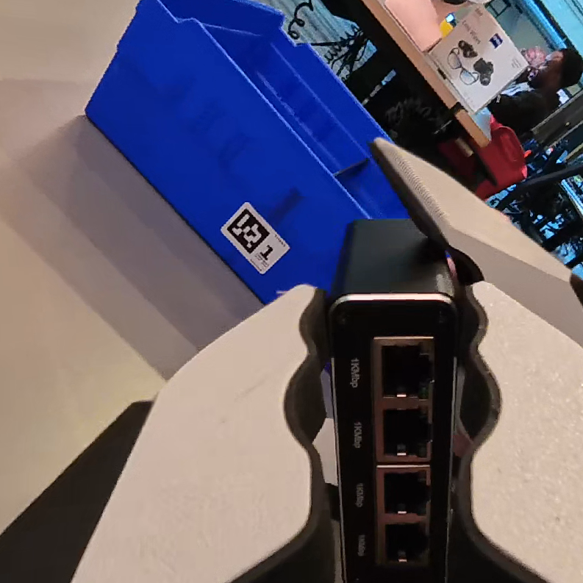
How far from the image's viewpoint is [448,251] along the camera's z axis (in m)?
0.14

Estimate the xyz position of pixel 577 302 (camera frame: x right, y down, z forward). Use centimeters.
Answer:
(8.0, 0.3, 15.4)

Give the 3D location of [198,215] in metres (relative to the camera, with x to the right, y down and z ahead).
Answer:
(-0.057, -0.047, 0.417)

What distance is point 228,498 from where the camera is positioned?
0.08 m

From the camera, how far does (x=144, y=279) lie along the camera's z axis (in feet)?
1.16

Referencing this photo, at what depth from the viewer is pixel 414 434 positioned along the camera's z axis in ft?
0.42

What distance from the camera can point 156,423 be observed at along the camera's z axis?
91 millimetres

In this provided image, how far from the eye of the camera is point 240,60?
21.67 inches

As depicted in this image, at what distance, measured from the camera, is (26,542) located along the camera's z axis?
0.246ft

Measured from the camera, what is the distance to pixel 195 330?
35.6cm

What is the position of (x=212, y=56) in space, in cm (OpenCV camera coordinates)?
(-4.1, -13.3, 36.9)

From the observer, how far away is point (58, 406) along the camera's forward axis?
0.862ft
